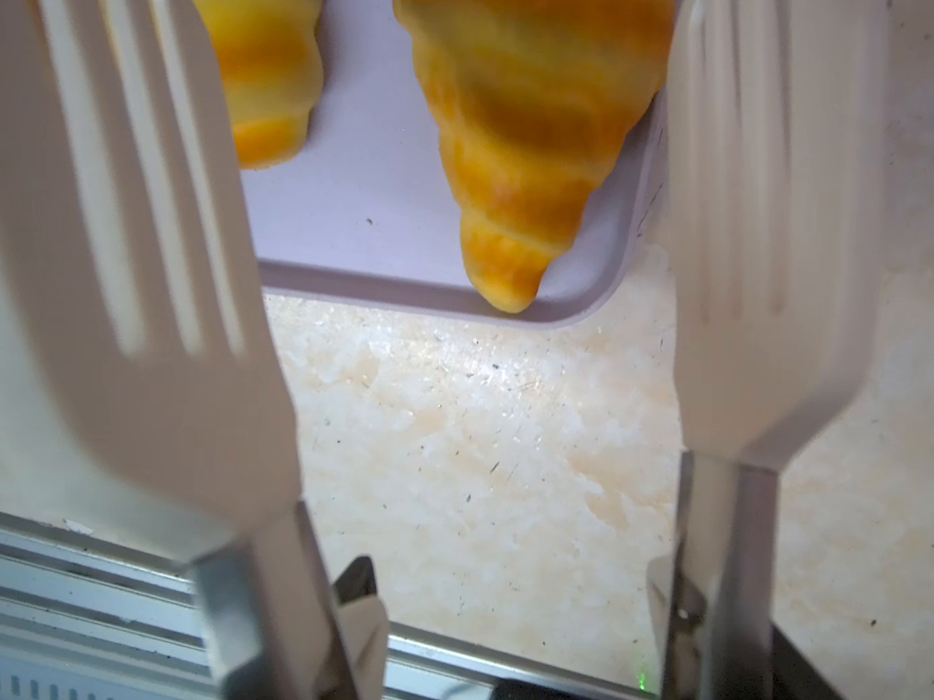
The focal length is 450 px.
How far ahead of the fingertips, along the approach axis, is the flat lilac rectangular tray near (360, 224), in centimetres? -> Approx. 11.5 cm
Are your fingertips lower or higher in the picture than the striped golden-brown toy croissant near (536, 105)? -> Lower
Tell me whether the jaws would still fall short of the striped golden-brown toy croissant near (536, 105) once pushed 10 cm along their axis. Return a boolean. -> False
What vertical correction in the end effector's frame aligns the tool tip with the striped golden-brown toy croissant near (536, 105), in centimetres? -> Up 8.2 cm
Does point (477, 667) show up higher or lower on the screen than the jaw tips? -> Lower
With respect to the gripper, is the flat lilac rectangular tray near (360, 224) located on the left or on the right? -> Left
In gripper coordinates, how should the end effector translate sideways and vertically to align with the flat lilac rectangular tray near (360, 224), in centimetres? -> Left 6.3 cm and up 4.0 cm
